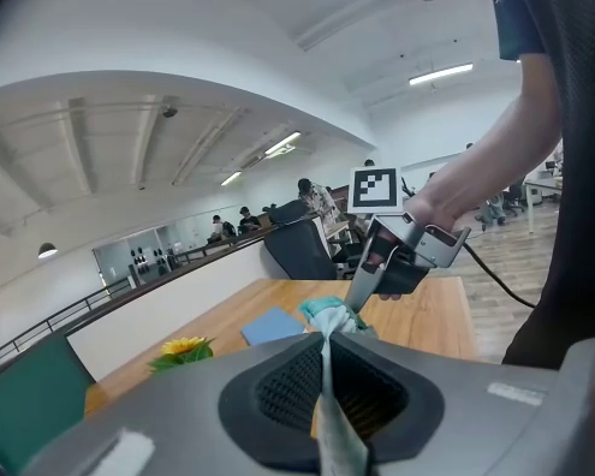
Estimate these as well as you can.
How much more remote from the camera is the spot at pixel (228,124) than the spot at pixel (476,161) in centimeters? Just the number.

333

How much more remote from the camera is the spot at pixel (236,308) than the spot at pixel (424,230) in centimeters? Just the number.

59

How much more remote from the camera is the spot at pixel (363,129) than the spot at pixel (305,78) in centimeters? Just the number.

132

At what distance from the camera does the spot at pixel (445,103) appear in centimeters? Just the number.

264

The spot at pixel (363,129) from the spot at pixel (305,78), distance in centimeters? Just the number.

185

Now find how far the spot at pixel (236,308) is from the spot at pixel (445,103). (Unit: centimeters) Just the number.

510

